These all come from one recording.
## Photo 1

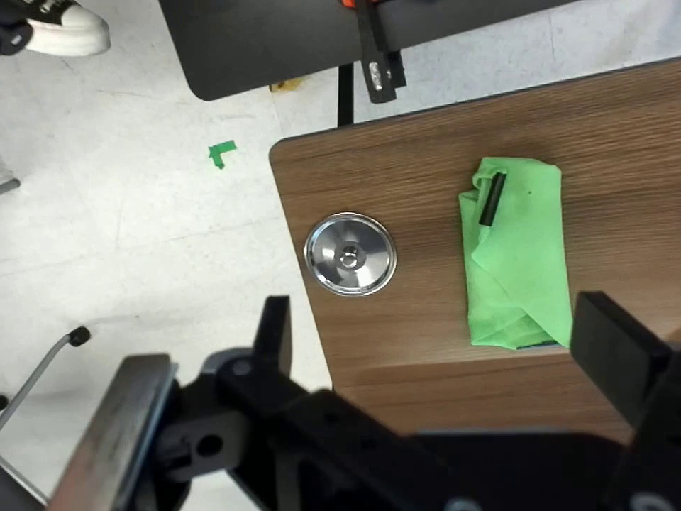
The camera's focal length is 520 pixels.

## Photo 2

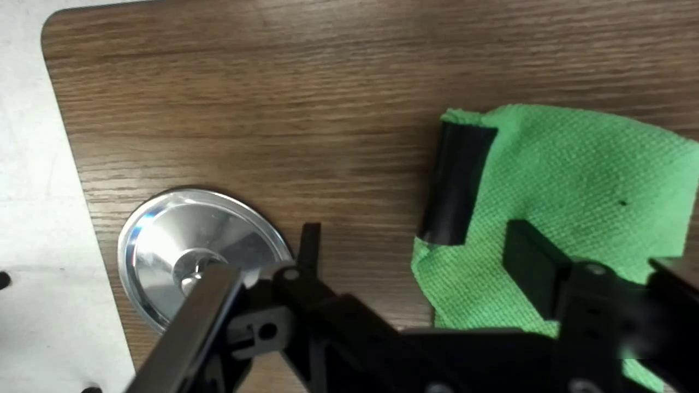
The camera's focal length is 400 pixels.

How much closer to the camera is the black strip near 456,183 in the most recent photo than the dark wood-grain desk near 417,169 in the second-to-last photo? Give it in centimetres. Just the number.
35.3
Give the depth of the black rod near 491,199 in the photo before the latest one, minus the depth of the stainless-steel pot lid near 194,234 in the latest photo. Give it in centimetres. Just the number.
27.8
